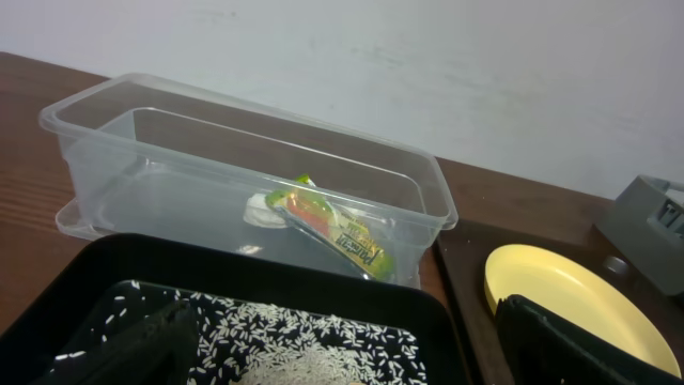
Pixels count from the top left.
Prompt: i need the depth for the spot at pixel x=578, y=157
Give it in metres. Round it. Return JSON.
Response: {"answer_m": 0.64}

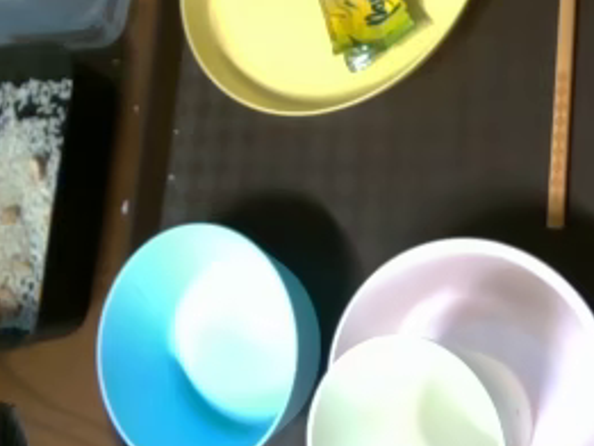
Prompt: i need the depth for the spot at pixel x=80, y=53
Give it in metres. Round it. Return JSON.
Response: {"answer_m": 0.50}

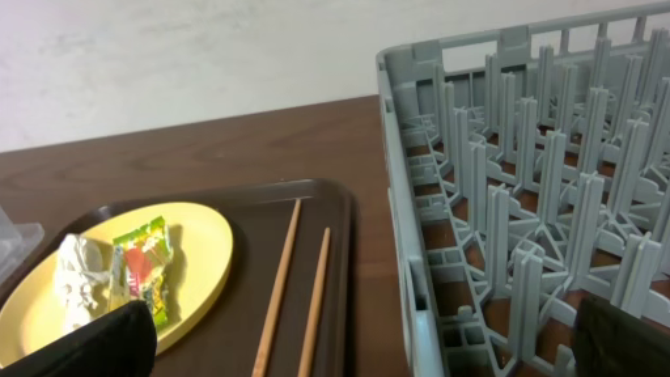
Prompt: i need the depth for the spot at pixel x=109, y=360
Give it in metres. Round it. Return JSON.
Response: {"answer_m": 0.08}

